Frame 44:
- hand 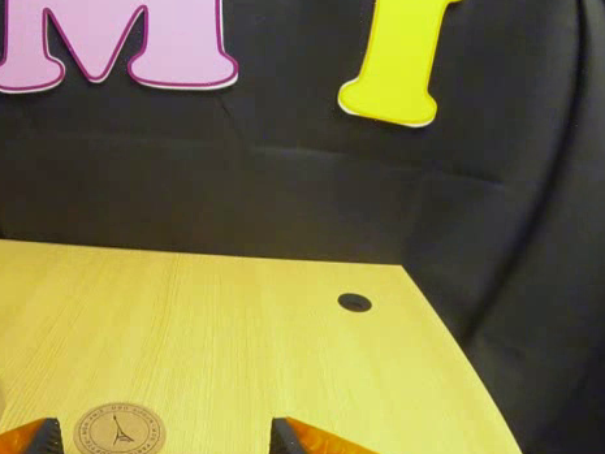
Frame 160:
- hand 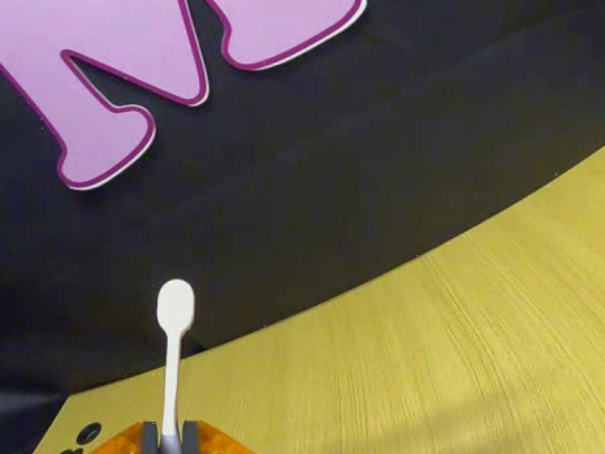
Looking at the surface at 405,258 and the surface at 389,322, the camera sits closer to the surface at 389,322.
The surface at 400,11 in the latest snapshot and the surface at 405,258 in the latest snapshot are 33.3 centimeters apart.
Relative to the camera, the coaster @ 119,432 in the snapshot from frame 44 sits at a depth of 32.0 centimeters.
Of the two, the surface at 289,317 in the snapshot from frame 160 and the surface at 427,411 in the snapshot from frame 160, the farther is the surface at 289,317 in the snapshot from frame 160.
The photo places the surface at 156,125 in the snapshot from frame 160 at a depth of 39.0 centimeters.
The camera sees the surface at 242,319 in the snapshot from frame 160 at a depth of 56.0 centimeters.
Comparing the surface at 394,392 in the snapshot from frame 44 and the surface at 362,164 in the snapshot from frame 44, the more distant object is the surface at 362,164 in the snapshot from frame 44.
